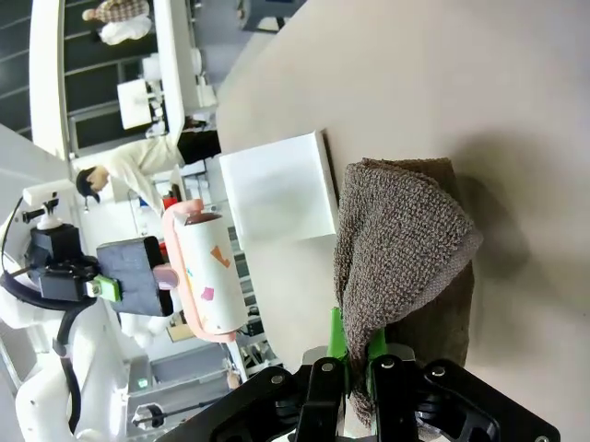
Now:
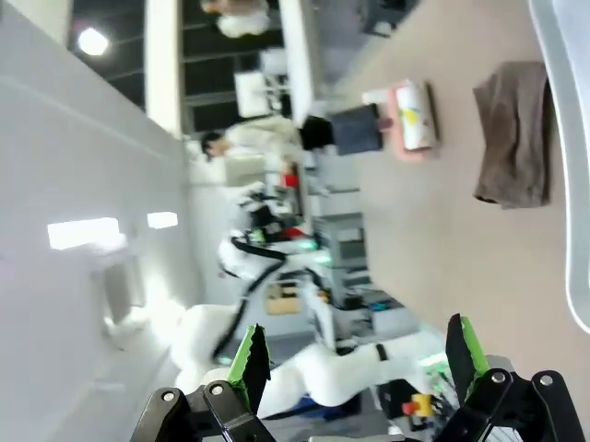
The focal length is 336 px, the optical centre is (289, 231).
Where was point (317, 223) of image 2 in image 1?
hidden
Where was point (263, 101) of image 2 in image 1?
[146, 110]
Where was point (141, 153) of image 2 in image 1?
[24, 183]
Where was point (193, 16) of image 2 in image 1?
[74, 25]
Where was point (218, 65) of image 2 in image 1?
[102, 75]
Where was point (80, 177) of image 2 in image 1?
out of view
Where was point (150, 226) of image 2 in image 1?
hidden
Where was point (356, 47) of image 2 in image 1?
[239, 45]
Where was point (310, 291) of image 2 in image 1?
hidden
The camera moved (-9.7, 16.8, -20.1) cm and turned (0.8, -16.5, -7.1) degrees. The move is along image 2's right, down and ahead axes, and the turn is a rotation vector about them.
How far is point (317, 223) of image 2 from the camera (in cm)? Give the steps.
In image 1: hidden, so can't triangulate
Estimated depth ~ 249.5 cm
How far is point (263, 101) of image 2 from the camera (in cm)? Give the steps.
In image 1: (146, 110)
Lens distortion: too large to triangulate
Estimated depth ~ 468.4 cm
